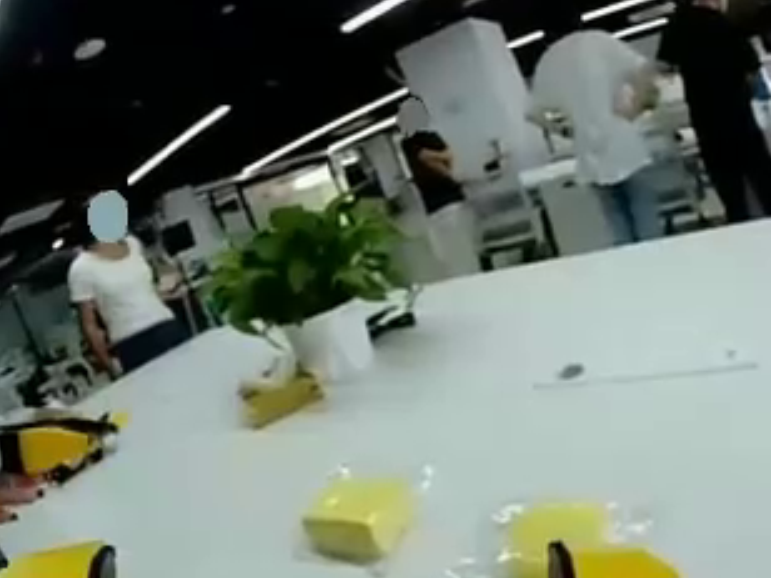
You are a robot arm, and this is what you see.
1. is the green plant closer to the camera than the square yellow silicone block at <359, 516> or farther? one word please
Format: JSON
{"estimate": "farther"}
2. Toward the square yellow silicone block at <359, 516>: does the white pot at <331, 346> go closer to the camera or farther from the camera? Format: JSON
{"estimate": "closer"}
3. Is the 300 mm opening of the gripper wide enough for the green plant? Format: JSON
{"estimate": true}
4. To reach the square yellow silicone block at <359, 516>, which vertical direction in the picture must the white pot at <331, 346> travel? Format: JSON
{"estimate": "down"}
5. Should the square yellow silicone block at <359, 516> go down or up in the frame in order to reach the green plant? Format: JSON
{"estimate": "up"}
